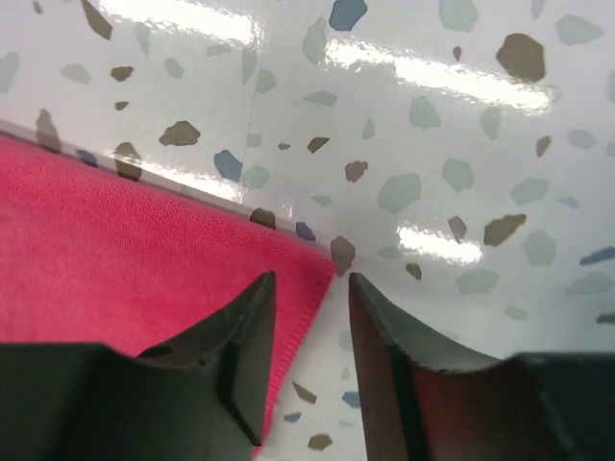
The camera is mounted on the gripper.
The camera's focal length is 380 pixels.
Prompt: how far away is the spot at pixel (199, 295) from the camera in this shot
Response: 0.193m

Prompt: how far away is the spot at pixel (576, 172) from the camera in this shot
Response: 0.159m

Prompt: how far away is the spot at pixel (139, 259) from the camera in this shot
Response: 0.188m

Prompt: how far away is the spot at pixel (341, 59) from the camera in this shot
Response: 0.154m

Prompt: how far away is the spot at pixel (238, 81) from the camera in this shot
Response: 0.161m

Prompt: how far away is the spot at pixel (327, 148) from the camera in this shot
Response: 0.167m

